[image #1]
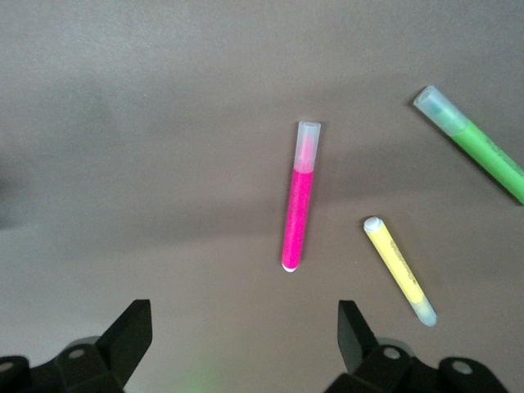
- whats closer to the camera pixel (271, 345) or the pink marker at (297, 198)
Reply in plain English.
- Of pixel (271, 345) and the pink marker at (297, 198), the camera is closer to the pink marker at (297, 198).
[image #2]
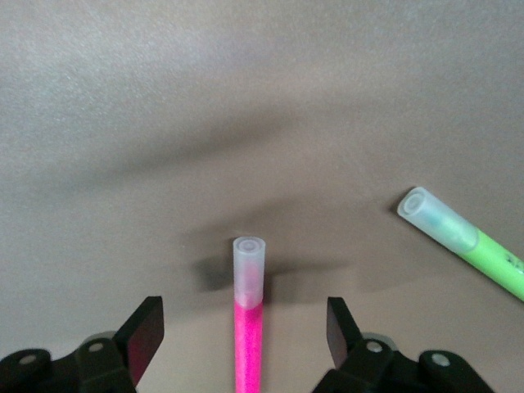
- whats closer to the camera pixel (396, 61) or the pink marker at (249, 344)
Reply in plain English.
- Between pixel (396, 61) and the pink marker at (249, 344), the lens is nearest to pixel (396, 61).
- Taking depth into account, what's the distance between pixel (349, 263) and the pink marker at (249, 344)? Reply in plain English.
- The distance from pixel (349, 263) to the pink marker at (249, 344) is 7.4 centimeters.
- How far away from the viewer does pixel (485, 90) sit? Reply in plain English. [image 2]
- Pixel (485, 90) has a depth from the camera of 12.3 centimeters.
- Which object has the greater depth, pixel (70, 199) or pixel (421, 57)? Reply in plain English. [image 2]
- In terms of distance to the camera, between pixel (70, 199) and pixel (421, 57) the larger belongs to pixel (70, 199).
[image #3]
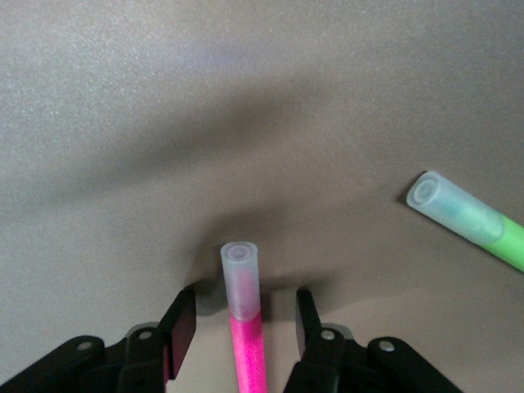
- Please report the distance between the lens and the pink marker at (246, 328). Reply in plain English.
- The scene depth at the pink marker at (246, 328) is 14.8 centimeters.
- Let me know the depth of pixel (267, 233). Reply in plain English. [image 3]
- From the lens, pixel (267, 233) is about 13.8 centimeters away.
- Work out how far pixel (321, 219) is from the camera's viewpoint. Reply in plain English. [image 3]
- The depth of pixel (321, 219) is 13.4 centimeters.
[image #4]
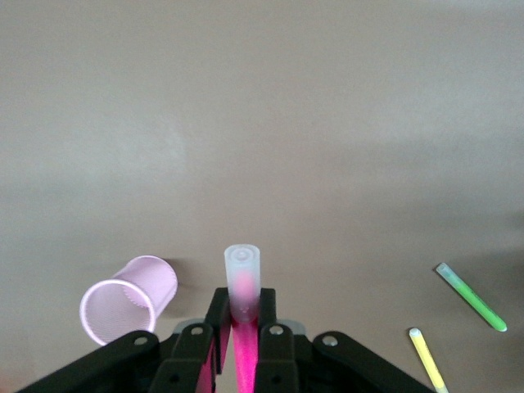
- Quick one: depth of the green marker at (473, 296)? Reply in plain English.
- The green marker at (473, 296) is at a depth of 44.2 centimeters.
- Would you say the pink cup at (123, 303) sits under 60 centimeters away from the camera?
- Yep.
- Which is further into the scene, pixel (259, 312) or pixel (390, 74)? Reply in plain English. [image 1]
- Ranking pixel (259, 312) and pixel (390, 74) by depth, the farther comes out as pixel (259, 312).
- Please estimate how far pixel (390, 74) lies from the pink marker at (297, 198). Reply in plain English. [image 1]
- In the real scene, pixel (390, 74) and the pink marker at (297, 198) are separated by 10.7 centimeters, point to point.
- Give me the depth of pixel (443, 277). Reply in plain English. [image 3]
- The picture puts pixel (443, 277) at a depth of 14.7 centimeters.
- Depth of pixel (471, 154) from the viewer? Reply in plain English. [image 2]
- The depth of pixel (471, 154) is 13.5 centimeters.
